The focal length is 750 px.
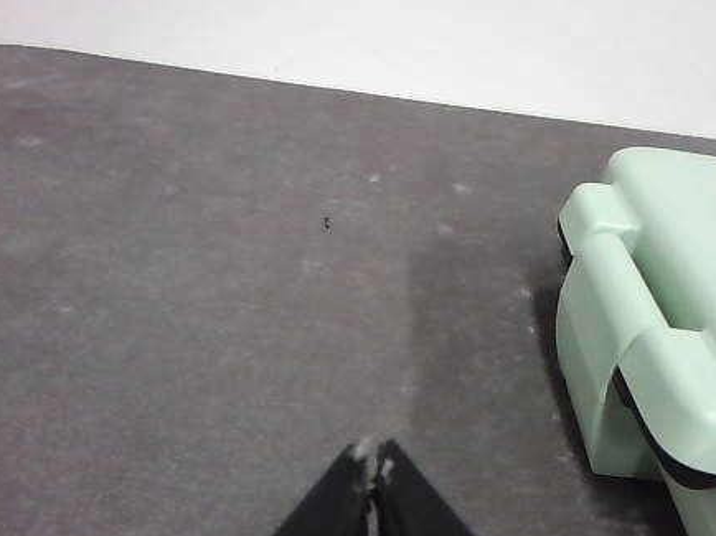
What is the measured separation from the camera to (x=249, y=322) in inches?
14.20

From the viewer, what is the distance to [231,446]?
0.289 metres

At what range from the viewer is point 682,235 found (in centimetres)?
30.3

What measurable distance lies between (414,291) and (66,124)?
0.299 meters

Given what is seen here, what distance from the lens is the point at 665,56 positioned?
0.680m

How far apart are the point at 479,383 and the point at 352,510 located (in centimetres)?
25.4

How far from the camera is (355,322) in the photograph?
37.2cm

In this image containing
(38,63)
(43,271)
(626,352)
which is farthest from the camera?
(38,63)

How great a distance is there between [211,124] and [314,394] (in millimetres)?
324

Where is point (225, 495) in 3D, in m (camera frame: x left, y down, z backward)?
(0.047, 0.082, -0.267)

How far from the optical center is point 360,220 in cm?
47.1

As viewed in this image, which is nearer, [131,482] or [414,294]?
[131,482]

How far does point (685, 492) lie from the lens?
24.4 cm

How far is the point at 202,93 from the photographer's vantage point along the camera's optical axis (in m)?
0.645

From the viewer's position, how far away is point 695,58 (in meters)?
0.681

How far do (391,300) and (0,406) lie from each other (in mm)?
189

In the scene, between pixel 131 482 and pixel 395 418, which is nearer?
pixel 131 482

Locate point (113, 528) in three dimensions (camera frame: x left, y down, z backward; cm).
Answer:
(8.2, 8.7, -25.0)

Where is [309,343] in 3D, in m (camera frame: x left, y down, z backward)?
(0.023, 0.036, -0.352)

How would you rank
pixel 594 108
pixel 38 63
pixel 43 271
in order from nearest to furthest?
pixel 43 271
pixel 38 63
pixel 594 108

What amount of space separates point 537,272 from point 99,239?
0.246m

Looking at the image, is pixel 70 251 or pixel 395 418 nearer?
pixel 395 418

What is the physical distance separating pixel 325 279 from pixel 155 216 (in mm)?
112
